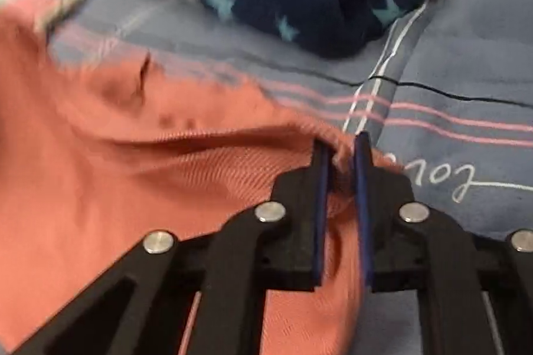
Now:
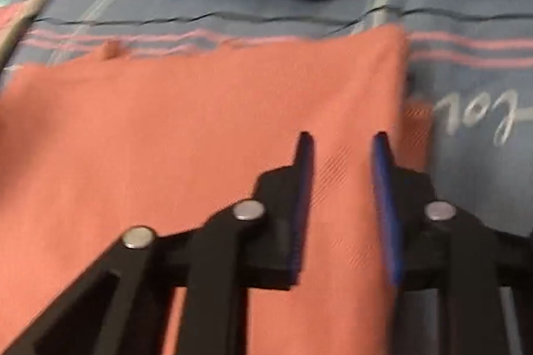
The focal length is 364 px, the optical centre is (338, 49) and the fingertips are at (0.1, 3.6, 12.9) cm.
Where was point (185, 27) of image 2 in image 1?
[212, 61]
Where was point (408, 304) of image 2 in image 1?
[366, 321]
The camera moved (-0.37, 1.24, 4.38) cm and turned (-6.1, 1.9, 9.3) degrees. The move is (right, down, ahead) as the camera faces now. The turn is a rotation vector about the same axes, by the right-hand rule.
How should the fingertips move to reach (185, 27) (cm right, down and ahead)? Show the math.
Match in image 1: (212, 61)
Lens distortion: too large to triangulate
Depth ≈ 26.4 cm
Right of the camera ≈ -11.8 cm
Down from the camera ≈ -1.7 cm
Offset = (right, down, depth) - fingertips = (-11.8, -1.7, 26.4) - (0.1, 3.6, 12.9) = (-11.9, -5.3, 13.5) cm
Between the fingers? no
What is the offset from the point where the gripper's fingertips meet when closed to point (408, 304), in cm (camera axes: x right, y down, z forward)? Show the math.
Match in image 1: (366, 321)
Lens distortion: too large to triangulate
Depth ≈ 11.4 cm
Right of the camera ≈ 2.7 cm
Down from the camera ≈ 10.0 cm
Offset = (right, down, depth) - fingertips = (2.7, 10.0, 11.4) - (0.1, 3.6, 12.9) = (2.6, 6.4, -1.5) cm
Between the fingers? no
